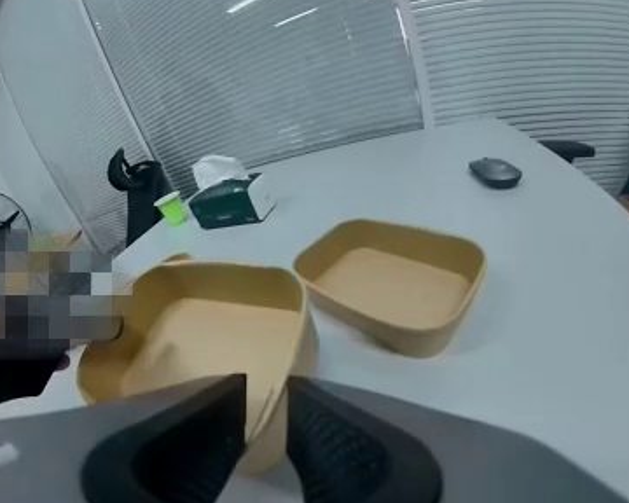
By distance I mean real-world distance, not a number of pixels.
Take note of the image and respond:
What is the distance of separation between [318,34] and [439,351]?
0.83 m

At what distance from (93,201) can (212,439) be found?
1.84 metres

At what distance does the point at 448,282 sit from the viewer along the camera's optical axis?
0.25 m

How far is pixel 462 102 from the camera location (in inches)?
26.23

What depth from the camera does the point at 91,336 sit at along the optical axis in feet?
0.43

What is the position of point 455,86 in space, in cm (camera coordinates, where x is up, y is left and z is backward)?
(45.5, -40.8, -64.7)

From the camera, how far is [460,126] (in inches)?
25.91

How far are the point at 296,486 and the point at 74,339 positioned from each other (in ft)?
0.57

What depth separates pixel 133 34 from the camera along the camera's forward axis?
0.68m

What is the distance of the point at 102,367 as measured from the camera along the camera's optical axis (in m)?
0.15

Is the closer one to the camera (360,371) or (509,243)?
(360,371)

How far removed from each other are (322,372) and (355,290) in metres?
0.10

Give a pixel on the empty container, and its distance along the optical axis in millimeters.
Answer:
(395, 280), 272 millimeters

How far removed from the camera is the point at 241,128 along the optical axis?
0.86 meters

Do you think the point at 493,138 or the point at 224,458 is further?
the point at 493,138

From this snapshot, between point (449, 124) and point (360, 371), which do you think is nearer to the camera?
point (360, 371)

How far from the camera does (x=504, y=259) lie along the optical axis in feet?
0.83

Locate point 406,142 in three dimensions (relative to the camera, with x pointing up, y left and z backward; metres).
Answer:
(0.276, -0.240, -0.647)
